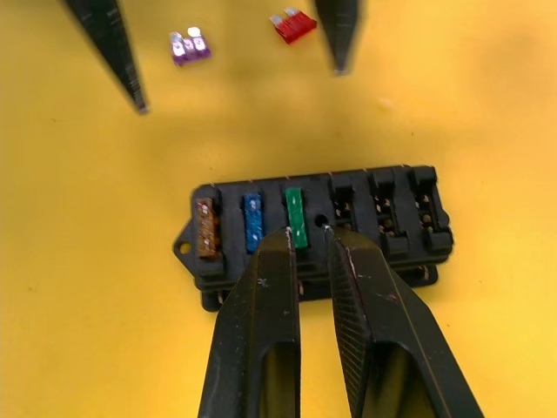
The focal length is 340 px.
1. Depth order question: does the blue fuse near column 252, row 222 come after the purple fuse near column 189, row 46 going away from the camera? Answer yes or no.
no
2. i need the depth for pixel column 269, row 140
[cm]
The camera is separated from pixel column 269, row 140 by 16.0 centimeters.
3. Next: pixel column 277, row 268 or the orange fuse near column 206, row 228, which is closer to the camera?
Between pixel column 277, row 268 and the orange fuse near column 206, row 228, the one closer to the camera is pixel column 277, row 268.
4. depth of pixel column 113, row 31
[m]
Pixel column 113, row 31 has a depth from the camera of 0.099 meters.
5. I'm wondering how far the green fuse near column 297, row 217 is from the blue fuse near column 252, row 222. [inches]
The green fuse near column 297, row 217 lies at a distance from the blue fuse near column 252, row 222 of about 0.6 inches.
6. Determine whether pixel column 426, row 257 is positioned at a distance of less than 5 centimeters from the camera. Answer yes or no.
no
